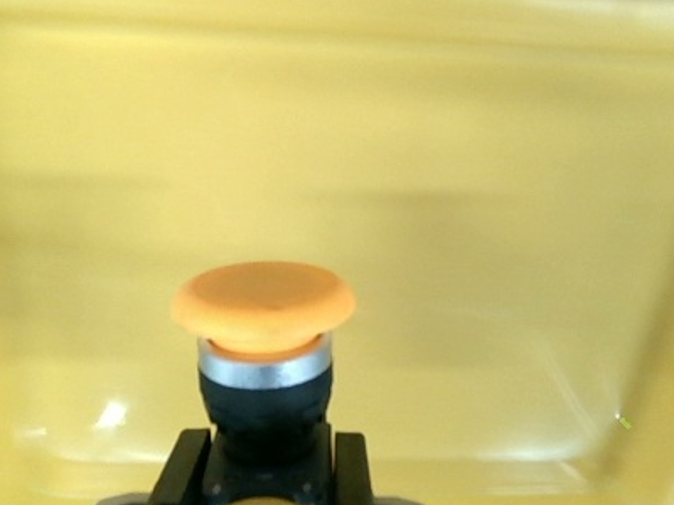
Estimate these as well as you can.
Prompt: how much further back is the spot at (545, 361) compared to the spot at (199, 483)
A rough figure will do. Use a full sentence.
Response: Taking the spot at (199, 483) as the reference, the spot at (545, 361) is farther away by 15 cm.

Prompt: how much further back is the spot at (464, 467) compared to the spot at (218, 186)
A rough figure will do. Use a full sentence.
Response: Taking the spot at (218, 186) as the reference, the spot at (464, 467) is farther away by 8 cm.

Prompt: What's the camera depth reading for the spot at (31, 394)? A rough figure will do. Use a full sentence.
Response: The spot at (31, 394) appears at a camera distance of 27 cm.

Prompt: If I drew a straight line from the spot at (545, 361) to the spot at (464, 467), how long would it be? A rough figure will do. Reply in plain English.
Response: Straight-line distance, the spot at (545, 361) to the spot at (464, 467): 7 cm.

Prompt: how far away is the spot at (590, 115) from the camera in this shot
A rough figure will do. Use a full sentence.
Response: The camera is separated from the spot at (590, 115) by 24 cm.

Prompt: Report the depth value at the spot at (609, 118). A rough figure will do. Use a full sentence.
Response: The spot at (609, 118) lies at roughly 24 cm from the camera.

